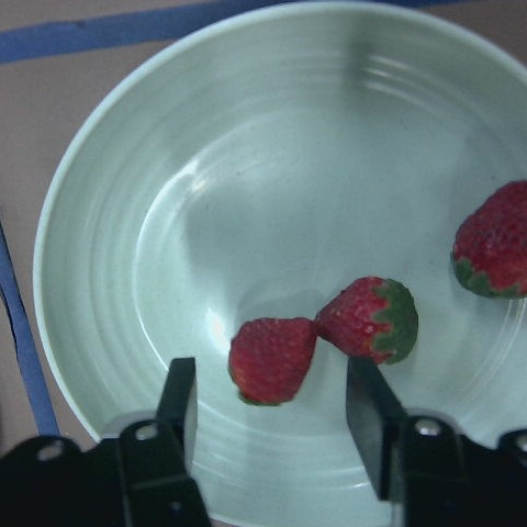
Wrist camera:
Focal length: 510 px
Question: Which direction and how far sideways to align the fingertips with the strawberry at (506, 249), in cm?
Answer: 7 centimetres right.

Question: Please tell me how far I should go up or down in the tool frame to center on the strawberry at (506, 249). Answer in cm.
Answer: 4 centimetres up.

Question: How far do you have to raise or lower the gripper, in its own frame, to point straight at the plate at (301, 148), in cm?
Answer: 7 centimetres up.

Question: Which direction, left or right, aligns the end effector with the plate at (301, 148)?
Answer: Right.

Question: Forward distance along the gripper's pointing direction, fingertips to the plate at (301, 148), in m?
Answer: 0.03 metres.

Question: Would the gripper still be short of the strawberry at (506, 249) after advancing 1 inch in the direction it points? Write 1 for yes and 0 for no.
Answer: 0

